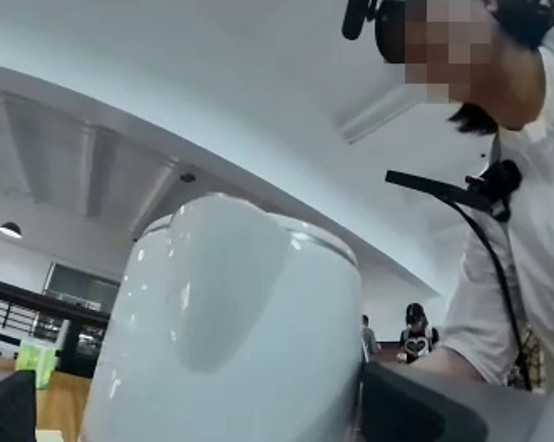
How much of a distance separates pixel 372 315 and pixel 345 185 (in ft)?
11.443

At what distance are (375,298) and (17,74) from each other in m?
6.111

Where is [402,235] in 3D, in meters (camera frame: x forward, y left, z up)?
(3.471, -1.705, -0.164)

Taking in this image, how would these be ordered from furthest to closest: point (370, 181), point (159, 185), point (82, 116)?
1. point (159, 185)
2. point (370, 181)
3. point (82, 116)

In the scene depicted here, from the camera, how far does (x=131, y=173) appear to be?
4400 millimetres

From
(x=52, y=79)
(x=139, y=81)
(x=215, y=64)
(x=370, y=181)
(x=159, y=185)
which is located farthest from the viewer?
(x=159, y=185)

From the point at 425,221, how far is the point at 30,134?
23.307ft

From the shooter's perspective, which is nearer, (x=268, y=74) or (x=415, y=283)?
(x=268, y=74)

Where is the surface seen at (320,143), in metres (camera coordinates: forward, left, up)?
(2.710, -0.467, 0.808)

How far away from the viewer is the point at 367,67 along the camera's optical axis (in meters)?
2.552

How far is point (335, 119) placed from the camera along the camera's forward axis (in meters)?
3.106

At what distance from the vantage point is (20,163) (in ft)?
11.404

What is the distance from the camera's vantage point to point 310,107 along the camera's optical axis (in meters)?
2.816

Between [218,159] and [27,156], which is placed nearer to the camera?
[218,159]

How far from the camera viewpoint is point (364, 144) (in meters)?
3.320

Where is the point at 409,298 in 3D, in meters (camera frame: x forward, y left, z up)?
(4.783, -2.609, -1.418)

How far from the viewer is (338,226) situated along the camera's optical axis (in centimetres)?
243.0

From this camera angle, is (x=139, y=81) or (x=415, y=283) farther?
(x=415, y=283)

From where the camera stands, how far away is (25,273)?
13.945 feet

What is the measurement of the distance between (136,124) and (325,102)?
221.9 cm

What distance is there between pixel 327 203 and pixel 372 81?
1.499m

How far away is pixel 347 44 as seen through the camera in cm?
236.0

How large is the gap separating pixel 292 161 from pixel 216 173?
28.73 inches
